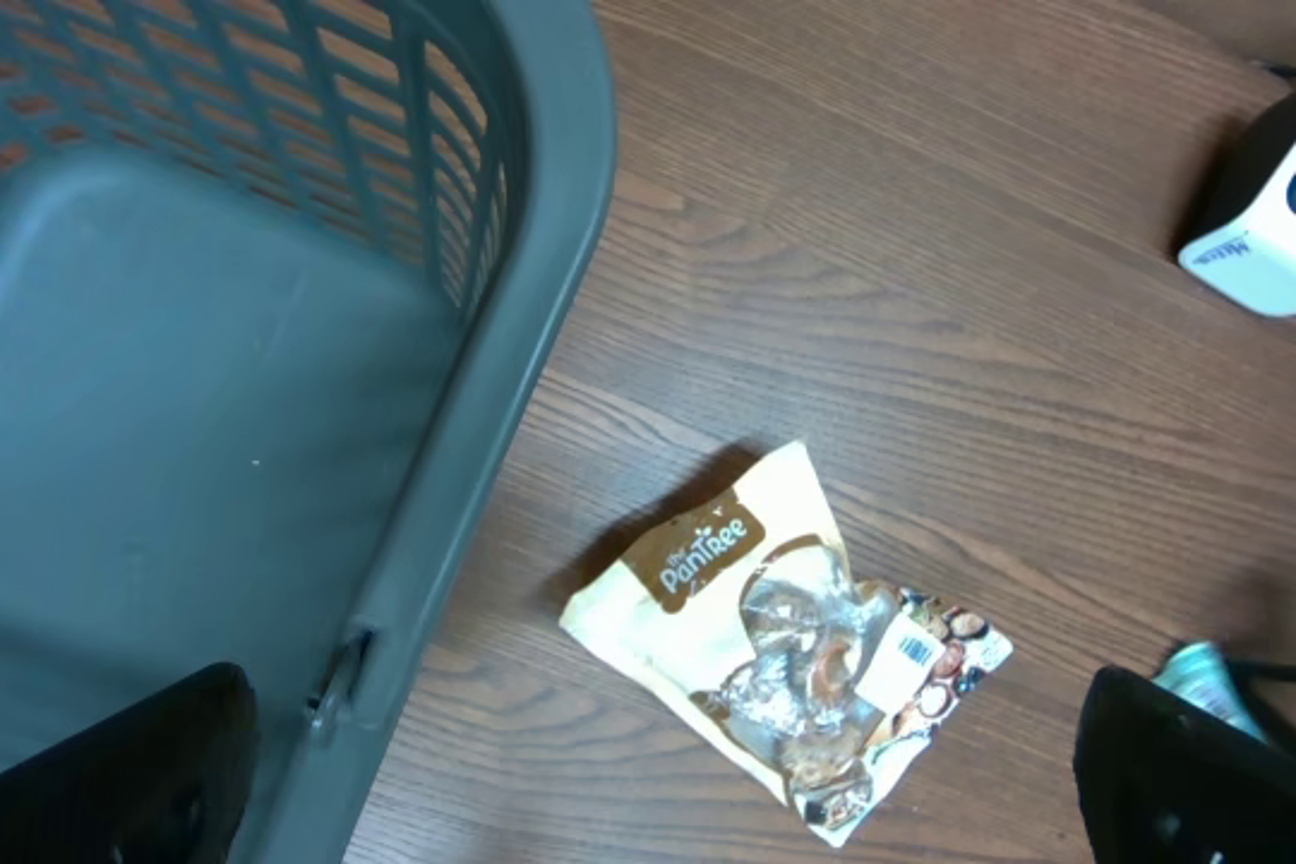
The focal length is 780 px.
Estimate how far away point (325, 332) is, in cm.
40.3
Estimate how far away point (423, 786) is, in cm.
41.0
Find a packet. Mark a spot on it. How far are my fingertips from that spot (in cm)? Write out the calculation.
Where the fingertips would meet: at (649, 710), depth ~ 9.5 cm
Packet: at (810, 663), depth ~ 41.6 cm
Ahead = object depth - fingertip depth = 41.6 - 9.5 = 32.1 cm
Right of the fingertips ~ 8.2 cm
Down from the fingertips ~ 8.8 cm
Straight-line distance = sqrt(ahead**2 + right**2 + down**2) = sqrt(32.1**2 + 8.2**2 + 8.8**2) = 34.3 cm
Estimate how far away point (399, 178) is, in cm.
28.8
